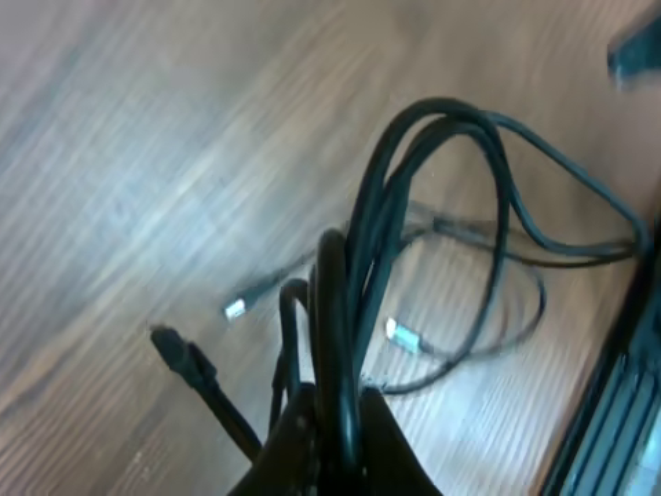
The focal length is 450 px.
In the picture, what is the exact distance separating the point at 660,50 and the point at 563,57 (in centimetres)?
23.6

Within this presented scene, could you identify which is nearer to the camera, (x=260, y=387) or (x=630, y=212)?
(x=260, y=387)

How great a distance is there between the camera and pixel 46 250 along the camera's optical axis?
0.894 ft

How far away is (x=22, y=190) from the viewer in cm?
27.2

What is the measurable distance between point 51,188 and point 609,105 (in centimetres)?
46.9

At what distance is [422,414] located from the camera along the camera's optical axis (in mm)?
333

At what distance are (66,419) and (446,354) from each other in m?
0.258

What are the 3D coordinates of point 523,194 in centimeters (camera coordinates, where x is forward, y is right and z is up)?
(37.8, 16.6, 4.6)

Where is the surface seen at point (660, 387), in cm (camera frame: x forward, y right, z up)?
(37.4, 28.7, -12.1)

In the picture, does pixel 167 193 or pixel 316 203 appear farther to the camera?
pixel 316 203

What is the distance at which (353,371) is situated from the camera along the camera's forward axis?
7.6 centimetres

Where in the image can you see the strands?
(435, 152)

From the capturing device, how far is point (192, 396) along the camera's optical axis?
0.945ft

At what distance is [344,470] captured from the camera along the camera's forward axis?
0.071 meters

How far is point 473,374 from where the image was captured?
1.142ft

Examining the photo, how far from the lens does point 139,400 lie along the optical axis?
11.00 inches

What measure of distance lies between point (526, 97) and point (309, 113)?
0.662ft

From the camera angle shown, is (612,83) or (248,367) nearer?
(248,367)
